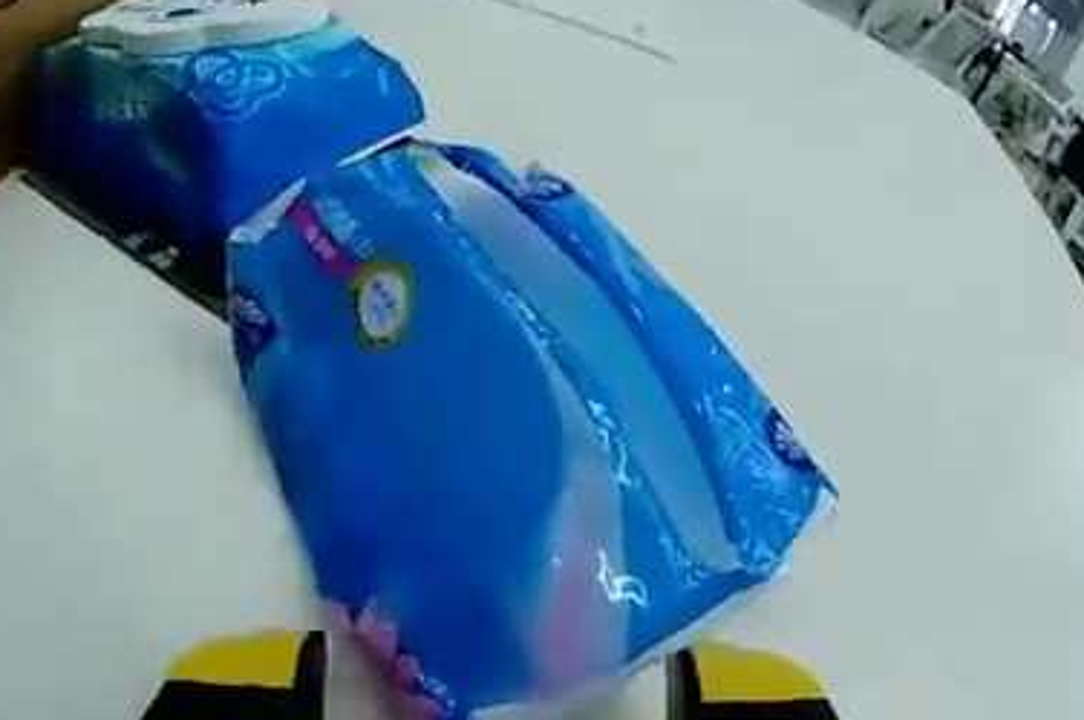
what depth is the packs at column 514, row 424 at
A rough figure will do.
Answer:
10 cm
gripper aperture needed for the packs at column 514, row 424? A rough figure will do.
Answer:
10 cm
